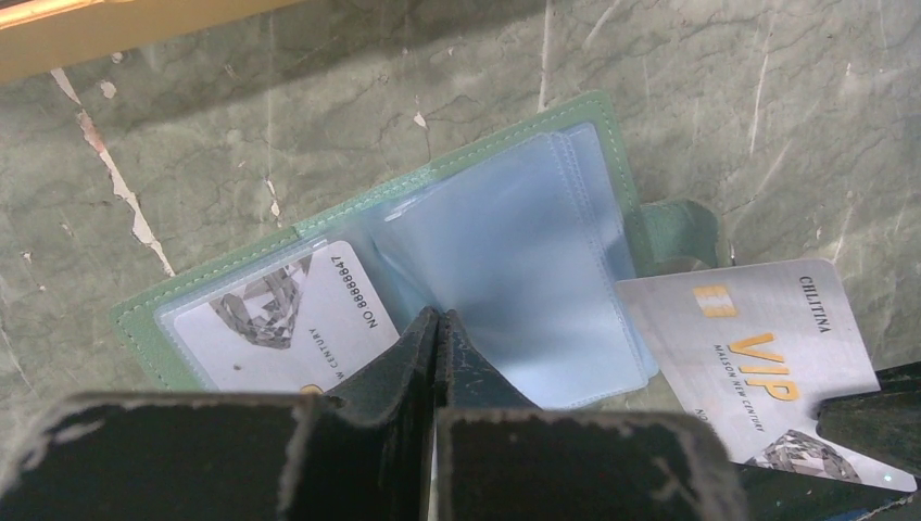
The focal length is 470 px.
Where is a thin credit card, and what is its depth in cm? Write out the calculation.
Position in the image: (286, 330)
Opposite edges: (198, 376), (373, 288)
Apparent span = √((373 − 198)² + (376 − 288)²) = 196 px
Actual span ≈ 6.1 cm
Depth = focal length × actual span / apparent span = 470 × 6.1 / 196 = 14.6 cm
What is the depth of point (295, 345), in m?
0.15
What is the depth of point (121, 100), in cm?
12.2
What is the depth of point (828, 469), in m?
0.14
